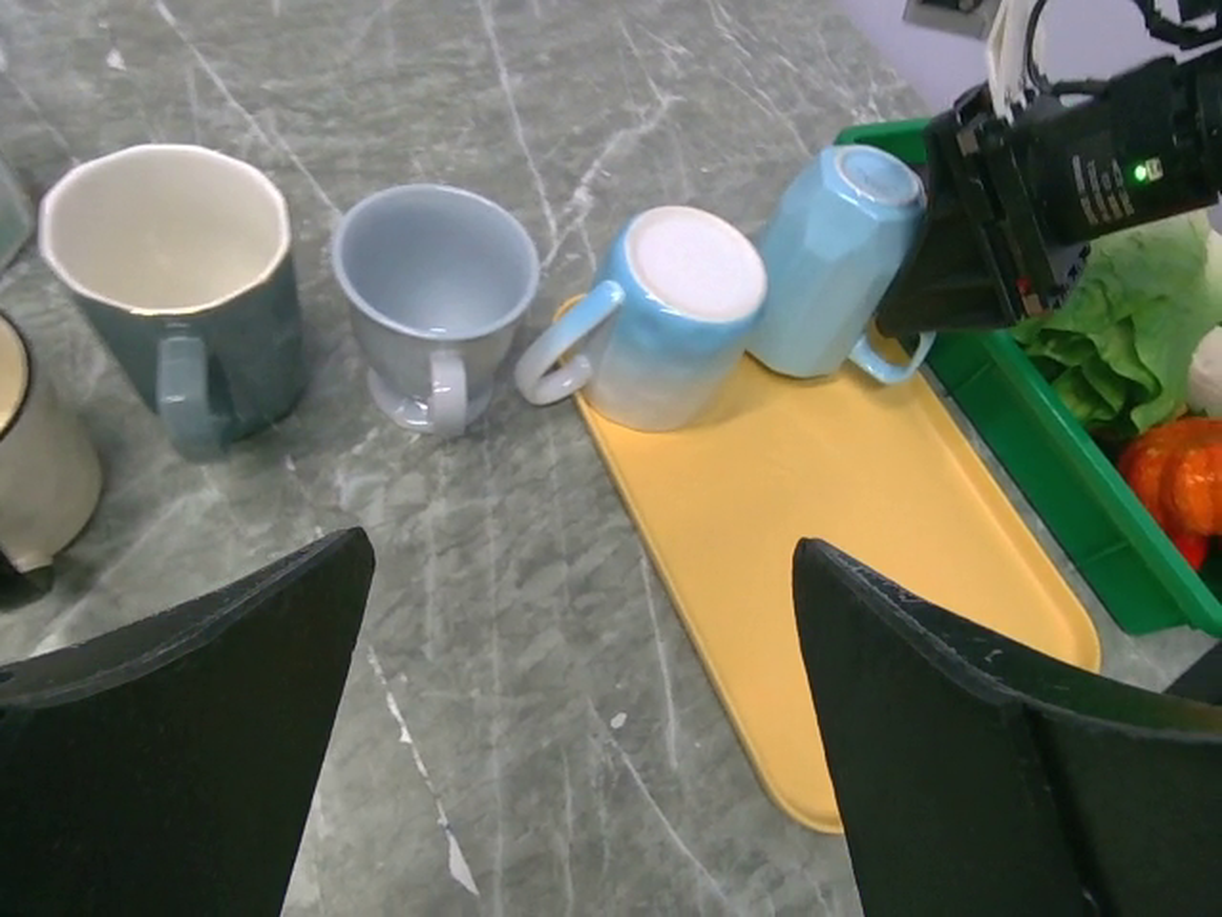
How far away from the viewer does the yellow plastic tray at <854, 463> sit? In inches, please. 17.2 inches
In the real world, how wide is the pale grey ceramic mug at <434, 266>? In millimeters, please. 78 millimeters
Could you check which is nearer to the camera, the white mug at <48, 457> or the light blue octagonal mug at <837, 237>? the white mug
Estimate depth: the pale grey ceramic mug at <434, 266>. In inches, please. 13.8 inches
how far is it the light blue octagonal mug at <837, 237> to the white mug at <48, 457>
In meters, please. 0.353 meters
